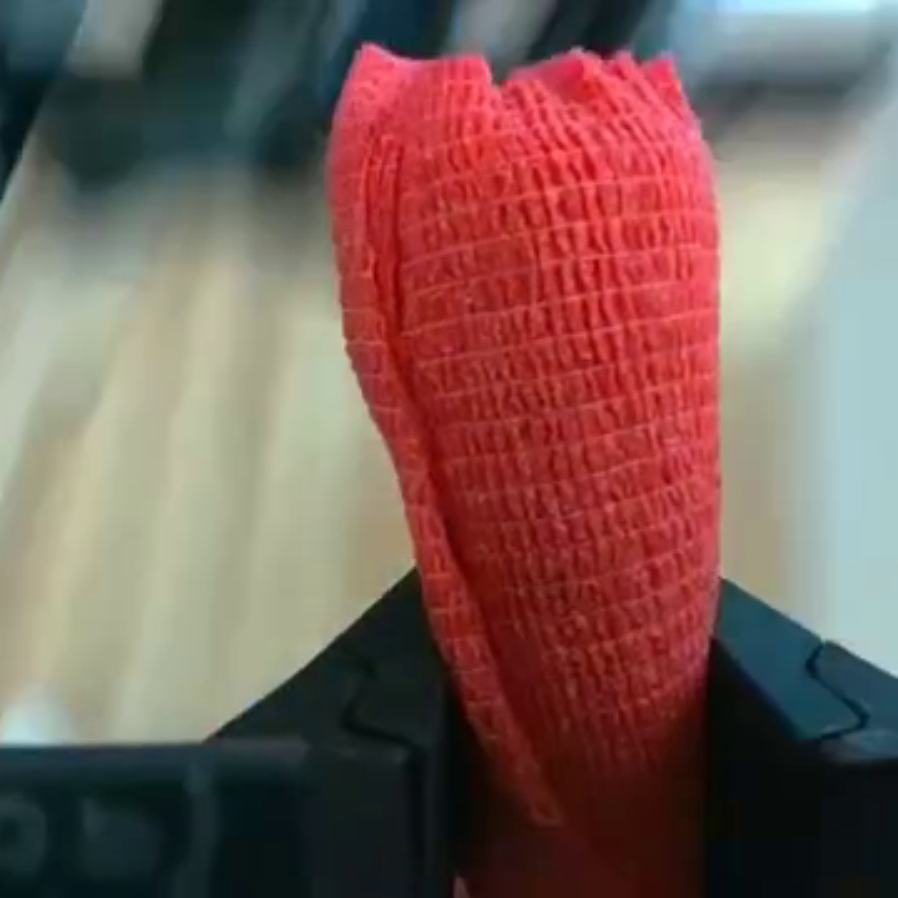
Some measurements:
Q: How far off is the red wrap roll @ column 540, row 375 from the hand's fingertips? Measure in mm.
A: 49 millimeters.
